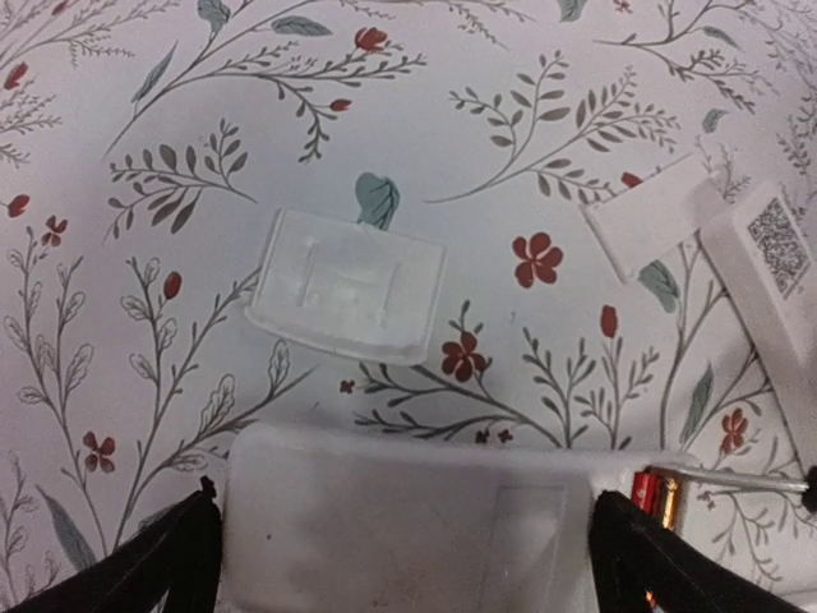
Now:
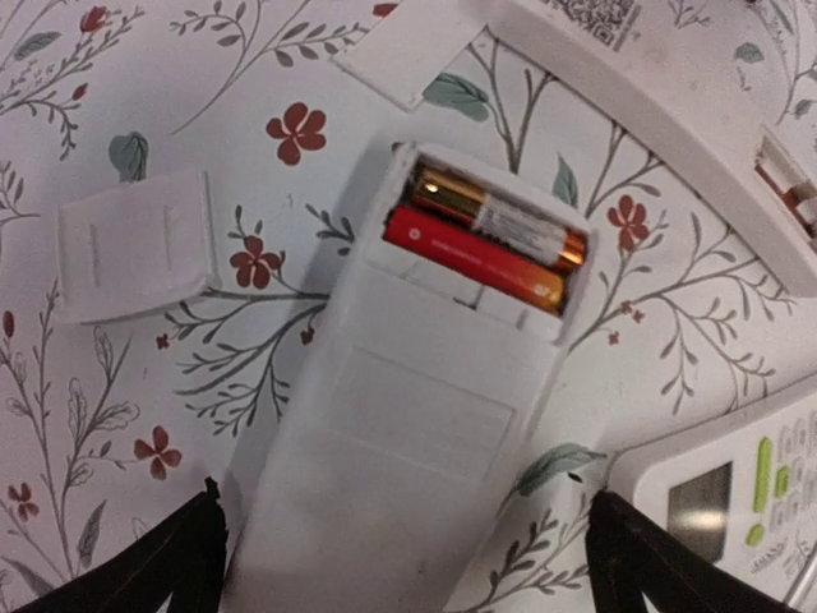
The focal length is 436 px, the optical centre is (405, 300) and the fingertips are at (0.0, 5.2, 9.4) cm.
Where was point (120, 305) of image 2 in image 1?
[316, 333]
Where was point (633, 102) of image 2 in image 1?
[775, 337]
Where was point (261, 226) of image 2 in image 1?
[480, 328]
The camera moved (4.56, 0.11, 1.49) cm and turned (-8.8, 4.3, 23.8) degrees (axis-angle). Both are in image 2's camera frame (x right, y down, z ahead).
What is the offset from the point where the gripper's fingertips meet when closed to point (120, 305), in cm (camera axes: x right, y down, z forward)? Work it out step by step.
Match in image 1: (316, 333)
Lens distortion: too large to triangulate
Depth ≈ 9.9 cm
Right of the camera ≈ -7.6 cm
Down from the camera ≈ 0.1 cm
From the fingertips = (right, down, depth) - fingertips = (-7.6, 0.1, 9.9) - (0.0, 5.2, 9.4) = (-7.6, -5.1, 0.5) cm
Would the fingertips close on that exact spot? no
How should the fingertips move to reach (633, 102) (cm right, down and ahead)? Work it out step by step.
Match in image 1: (775, 337)
Lens distortion: too large to triangulate
Depth ≈ 10.0 cm
Right of the camera ≈ 6.3 cm
Down from the camera ≈ -5.4 cm
From the fingertips = (right, down, depth) - fingertips = (6.3, -5.4, 10.0) - (0.0, 5.2, 9.4) = (6.3, -10.6, 0.6) cm
Would the fingertips close on that exact spot? no
